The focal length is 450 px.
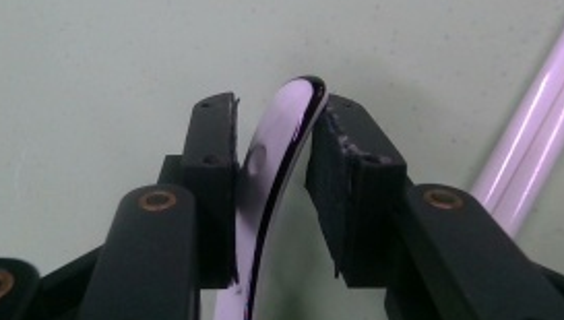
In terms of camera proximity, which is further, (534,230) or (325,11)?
(325,11)

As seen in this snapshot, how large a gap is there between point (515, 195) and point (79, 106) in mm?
136

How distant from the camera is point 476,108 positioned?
0.343 ft

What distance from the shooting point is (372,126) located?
0.288 ft

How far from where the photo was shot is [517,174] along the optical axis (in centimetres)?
10.0

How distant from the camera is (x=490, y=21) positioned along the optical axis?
106 millimetres

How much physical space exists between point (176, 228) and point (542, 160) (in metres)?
0.078

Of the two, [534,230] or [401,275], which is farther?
[534,230]

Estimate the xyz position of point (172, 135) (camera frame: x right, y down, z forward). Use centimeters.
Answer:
(-3.4, -0.8, 13.6)

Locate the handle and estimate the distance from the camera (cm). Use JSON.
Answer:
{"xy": [273, 172], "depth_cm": 8.9}

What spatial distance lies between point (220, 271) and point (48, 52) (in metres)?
0.129

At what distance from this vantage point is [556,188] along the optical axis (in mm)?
97

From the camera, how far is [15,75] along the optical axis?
170 millimetres

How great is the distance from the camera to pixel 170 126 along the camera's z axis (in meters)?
0.137

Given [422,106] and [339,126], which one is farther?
[422,106]

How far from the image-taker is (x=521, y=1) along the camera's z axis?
10.4 cm

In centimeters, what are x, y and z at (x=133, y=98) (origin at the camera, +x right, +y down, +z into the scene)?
(-4.9, -2.0, 14.4)
